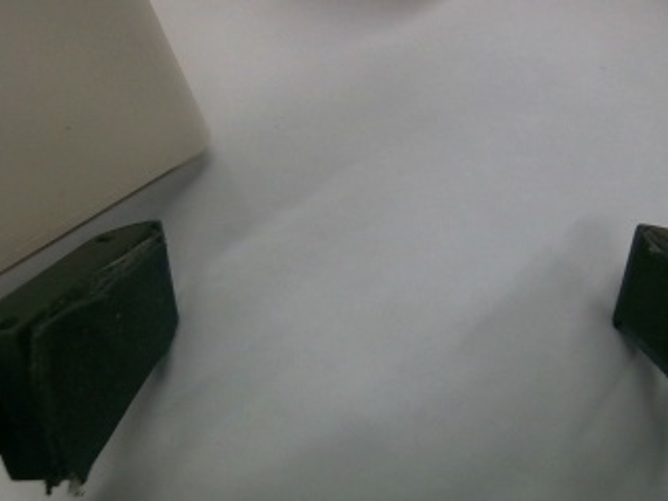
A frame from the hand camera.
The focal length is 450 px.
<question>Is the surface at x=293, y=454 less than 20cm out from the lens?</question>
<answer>yes</answer>
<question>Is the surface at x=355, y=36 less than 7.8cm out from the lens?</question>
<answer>no</answer>
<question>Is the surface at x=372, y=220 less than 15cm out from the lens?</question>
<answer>yes</answer>
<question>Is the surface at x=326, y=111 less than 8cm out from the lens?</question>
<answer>no</answer>
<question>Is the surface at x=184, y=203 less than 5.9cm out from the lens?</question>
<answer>no</answer>
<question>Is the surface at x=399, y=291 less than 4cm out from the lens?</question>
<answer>no</answer>
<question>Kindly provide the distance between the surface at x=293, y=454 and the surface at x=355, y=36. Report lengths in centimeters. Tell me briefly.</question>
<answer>roughly 10.9cm</answer>
